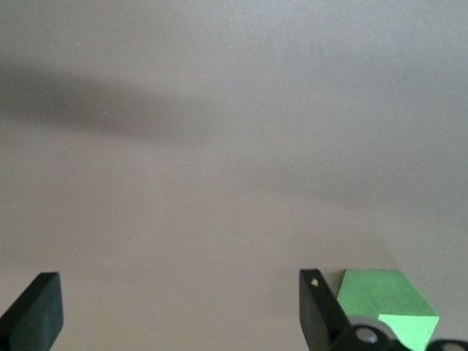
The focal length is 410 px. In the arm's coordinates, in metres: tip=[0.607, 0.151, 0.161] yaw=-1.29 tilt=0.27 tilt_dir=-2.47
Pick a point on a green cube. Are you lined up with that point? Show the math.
Green cube: at (380, 294)
Going straight down, the gripper lands at: (169, 130)
Offset right in the picture: about 0.184 m
Offset up in the picture: about -0.161 m
Picture right, in the arm's axes = (cos(yaw), sin(yaw)) = (cos(-1.29), sin(-1.29)) = (0.277, -0.961)
Picture up, in the arm's axes = (-sin(yaw), cos(yaw)) = (0.961, 0.277)
Move = offset right * picture right + offset up * picture up = 0.184 * (0.277, -0.961) + (-0.161) * (0.961, 0.277) = (-0.104, -0.221) m
New position = tip + move = (0.607, 0.151) + (-0.104, -0.221) = (0.503, -0.070) m
Distance to move = sqrt((-0.104)^2 + (-0.221)^2) = 0.244 m
Lined up (within 0.02 m)? 0.244 >= 0.02, so no
